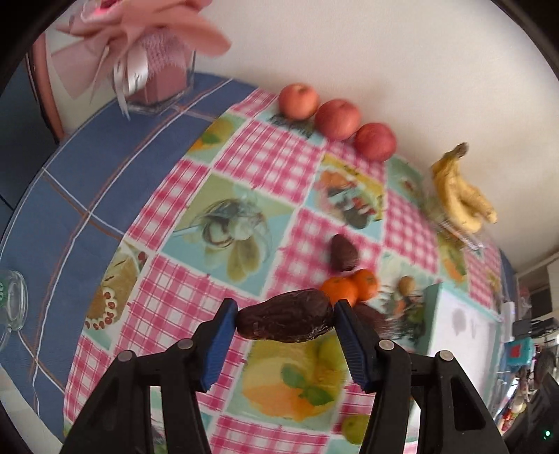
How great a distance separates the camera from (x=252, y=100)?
33.1 centimetres

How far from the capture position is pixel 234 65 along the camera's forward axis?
32.3 centimetres

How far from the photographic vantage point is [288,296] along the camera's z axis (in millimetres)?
109

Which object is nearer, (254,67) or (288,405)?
(288,405)

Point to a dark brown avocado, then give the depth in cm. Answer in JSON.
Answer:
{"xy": [285, 321], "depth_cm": 10.0}

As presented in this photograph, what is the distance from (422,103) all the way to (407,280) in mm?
330

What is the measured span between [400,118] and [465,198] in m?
0.197

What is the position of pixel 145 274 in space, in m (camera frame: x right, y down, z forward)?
(-0.139, 0.029, 0.184)

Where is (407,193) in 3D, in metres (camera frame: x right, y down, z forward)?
(0.231, -0.098, 0.342)

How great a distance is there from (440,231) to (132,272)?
481 mm

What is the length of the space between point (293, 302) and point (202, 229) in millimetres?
153

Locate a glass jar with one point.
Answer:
(11, 300)

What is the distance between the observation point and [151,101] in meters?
0.245

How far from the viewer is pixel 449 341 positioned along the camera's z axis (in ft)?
0.798

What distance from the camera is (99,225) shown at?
184 millimetres

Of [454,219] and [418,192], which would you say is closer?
[454,219]

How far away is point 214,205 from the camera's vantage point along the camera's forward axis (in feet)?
0.760

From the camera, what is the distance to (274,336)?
105 millimetres
